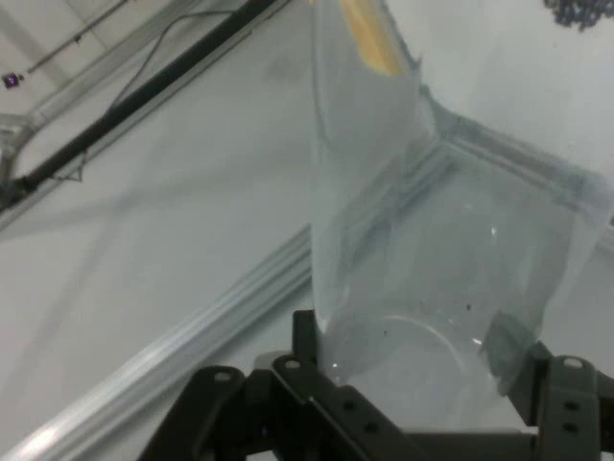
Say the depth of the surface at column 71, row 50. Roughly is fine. 346 centimeters
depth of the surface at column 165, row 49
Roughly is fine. 279 centimeters
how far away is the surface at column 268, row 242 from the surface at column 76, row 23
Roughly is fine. 290 centimeters
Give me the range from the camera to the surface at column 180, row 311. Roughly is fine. 113 centimeters
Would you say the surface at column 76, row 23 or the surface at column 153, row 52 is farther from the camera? the surface at column 76, row 23
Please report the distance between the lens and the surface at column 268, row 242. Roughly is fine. 114 centimeters
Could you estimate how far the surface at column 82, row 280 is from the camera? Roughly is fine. 146 centimeters
